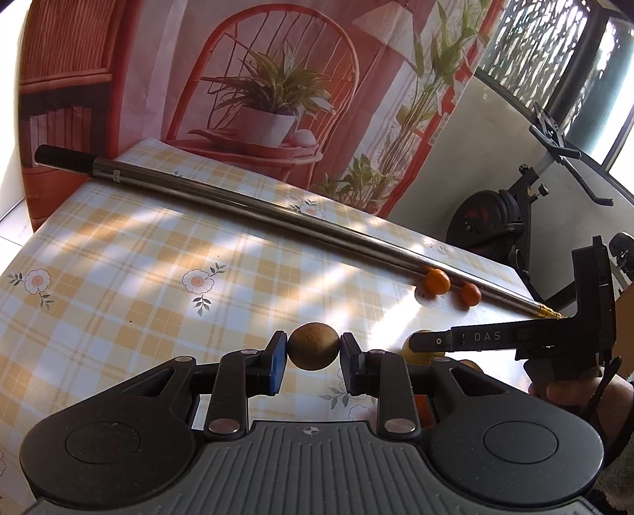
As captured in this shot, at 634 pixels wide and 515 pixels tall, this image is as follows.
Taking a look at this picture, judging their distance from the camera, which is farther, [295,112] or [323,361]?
[295,112]

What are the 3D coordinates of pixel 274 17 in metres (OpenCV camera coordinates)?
(-0.076, -0.454, 0.424)

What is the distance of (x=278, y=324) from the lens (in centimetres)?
27.3

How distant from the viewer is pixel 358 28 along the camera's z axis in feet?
1.709

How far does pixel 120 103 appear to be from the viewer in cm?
38.7

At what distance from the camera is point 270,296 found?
0.295 m

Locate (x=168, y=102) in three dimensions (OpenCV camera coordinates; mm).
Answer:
(-275, -293, 453)

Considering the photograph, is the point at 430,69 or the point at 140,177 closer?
the point at 140,177

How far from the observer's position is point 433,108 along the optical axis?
86.1 cm

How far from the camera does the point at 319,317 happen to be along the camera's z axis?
0.299 m

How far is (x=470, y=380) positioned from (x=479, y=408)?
0.063 ft

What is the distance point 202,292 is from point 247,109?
1.483ft

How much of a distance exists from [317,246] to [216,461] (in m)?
0.350

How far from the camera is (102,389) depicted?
15.7cm

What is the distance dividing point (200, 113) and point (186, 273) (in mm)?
396

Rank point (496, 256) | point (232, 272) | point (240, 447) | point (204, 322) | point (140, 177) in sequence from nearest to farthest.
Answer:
point (240, 447) → point (204, 322) → point (232, 272) → point (140, 177) → point (496, 256)

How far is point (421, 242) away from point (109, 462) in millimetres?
555

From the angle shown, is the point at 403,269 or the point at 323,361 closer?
the point at 323,361

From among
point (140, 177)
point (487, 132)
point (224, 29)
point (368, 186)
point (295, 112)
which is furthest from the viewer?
point (487, 132)

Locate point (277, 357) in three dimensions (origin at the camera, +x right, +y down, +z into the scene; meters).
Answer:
(-0.015, 0.039, 0.111)

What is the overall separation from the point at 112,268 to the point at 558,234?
1605 millimetres

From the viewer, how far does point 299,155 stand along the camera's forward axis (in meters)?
0.729

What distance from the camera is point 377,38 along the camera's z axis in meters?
0.561
